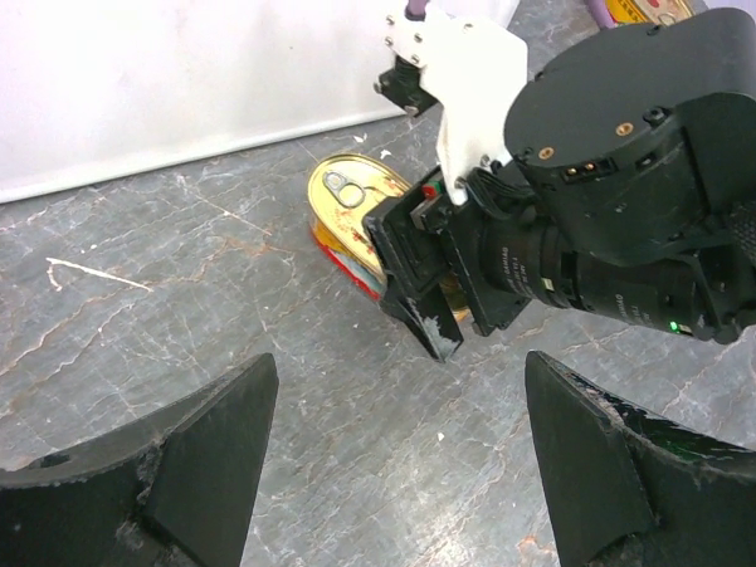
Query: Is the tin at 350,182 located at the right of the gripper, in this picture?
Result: no
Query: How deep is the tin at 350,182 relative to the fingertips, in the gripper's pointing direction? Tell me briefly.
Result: The tin at 350,182: 19.7 cm.
